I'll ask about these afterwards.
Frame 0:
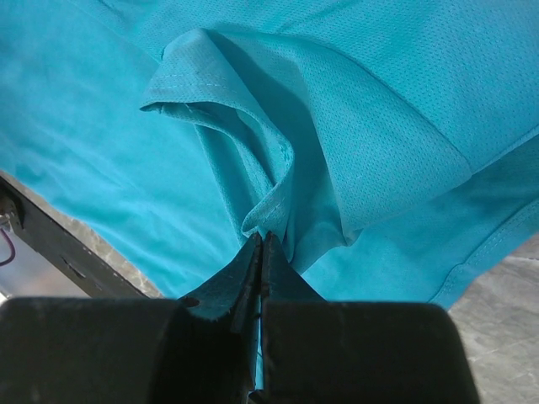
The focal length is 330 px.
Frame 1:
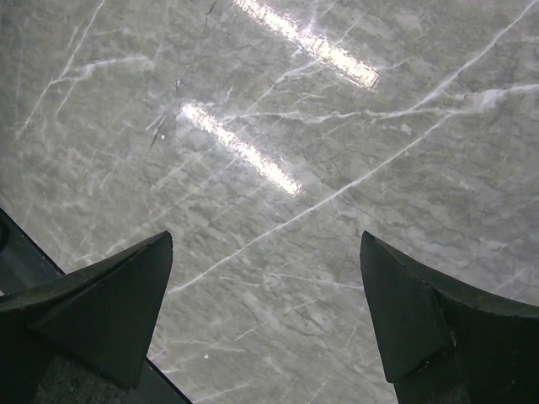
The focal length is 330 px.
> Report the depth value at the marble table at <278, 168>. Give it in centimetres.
29.5 cm.
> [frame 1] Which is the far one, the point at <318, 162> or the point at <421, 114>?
The point at <318, 162>.
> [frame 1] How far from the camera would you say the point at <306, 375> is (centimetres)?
32.4 cm.
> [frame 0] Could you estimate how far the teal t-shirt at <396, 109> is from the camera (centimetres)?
15.1 cm.
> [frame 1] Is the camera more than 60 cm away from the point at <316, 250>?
No.
